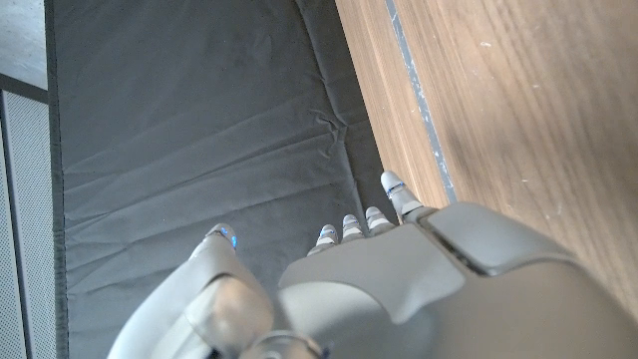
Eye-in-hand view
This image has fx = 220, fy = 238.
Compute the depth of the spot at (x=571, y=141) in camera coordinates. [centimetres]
10.6 centimetres
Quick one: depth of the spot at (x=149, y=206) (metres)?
0.541 metres
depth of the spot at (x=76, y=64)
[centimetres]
63.9 centimetres
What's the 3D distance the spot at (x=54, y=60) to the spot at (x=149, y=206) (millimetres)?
540 millimetres
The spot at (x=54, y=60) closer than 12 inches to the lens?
nope
